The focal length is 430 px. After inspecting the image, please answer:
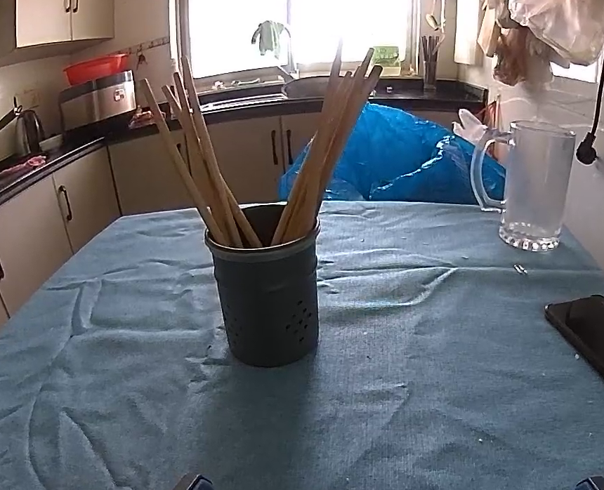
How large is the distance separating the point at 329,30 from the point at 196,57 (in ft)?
2.24

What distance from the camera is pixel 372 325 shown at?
354 mm

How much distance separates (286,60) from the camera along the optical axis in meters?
1.80

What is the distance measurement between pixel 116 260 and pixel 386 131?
1.871 feet

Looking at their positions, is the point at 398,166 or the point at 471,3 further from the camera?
the point at 471,3

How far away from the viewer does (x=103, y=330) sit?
392mm

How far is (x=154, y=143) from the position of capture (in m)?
1.60

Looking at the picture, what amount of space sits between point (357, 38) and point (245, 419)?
202.5cm

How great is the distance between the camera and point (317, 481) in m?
0.22

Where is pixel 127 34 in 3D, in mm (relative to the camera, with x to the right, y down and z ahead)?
(-939, -1131, 1931)

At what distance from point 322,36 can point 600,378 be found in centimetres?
204.4

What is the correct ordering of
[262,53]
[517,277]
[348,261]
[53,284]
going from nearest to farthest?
1. [517,277]
2. [348,261]
3. [53,284]
4. [262,53]

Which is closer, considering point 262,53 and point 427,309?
point 427,309

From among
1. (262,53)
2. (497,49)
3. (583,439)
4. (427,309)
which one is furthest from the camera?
(262,53)

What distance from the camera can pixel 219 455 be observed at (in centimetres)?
24.4

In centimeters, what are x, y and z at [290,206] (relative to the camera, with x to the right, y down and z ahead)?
(-0.9, -2.8, 31.8)

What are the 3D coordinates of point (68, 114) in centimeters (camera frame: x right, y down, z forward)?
(-98.2, -59.2, 156.1)

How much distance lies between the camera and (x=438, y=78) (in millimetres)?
1811

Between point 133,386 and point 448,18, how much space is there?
6.001 feet

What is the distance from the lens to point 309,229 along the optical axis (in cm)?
31.2

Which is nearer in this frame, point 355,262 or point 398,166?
point 355,262

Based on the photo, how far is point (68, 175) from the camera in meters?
1.39

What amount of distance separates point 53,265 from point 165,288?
1101mm
